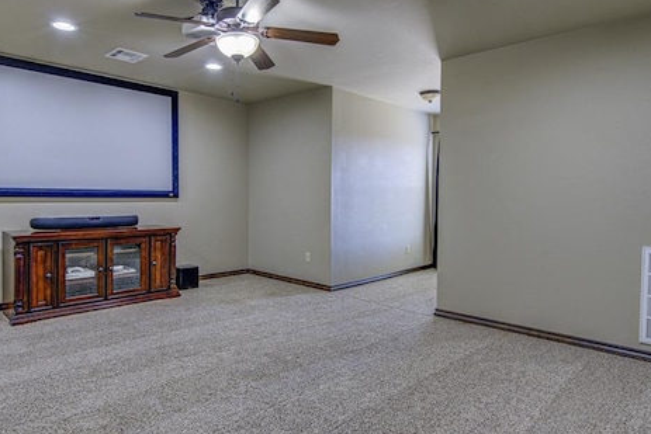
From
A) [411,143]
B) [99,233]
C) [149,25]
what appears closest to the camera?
[149,25]

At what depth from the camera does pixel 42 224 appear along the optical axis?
3.94 metres

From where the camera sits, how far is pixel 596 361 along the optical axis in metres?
3.38

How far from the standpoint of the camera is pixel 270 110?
601 cm

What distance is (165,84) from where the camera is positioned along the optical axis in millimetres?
5179

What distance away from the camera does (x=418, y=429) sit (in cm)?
230

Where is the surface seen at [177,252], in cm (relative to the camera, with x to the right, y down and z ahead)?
(-192, 45, 553)

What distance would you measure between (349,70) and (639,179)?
2.64m

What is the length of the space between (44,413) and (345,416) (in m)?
1.60

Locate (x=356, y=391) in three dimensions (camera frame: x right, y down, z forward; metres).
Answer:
(0.17, 1.04, 2.69)

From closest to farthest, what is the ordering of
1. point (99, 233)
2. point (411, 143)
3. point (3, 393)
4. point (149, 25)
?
1. point (3, 393)
2. point (149, 25)
3. point (99, 233)
4. point (411, 143)

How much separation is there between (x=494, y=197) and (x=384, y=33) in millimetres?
1768

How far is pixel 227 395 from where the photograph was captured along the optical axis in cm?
254

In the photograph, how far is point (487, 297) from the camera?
4.22 meters

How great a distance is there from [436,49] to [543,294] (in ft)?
7.53

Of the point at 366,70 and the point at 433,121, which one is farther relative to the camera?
the point at 433,121

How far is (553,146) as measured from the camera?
12.5ft

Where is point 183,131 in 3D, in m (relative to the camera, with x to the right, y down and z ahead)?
(-1.86, -1.12, 5.53)

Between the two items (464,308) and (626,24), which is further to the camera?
(464,308)

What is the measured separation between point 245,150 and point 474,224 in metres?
3.40

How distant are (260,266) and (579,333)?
385cm

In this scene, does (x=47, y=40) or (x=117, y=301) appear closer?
(x=47, y=40)

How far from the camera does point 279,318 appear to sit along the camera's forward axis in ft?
13.7
